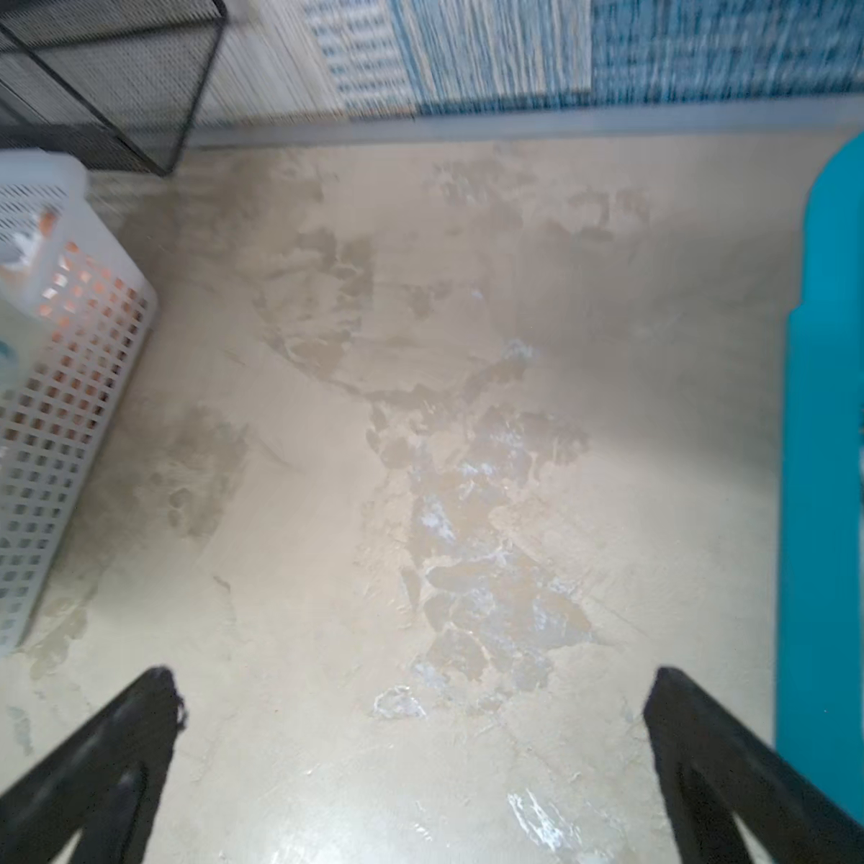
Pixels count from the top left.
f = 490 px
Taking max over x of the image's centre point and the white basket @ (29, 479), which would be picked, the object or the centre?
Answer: the centre
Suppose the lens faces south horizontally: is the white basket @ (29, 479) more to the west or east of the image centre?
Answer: east
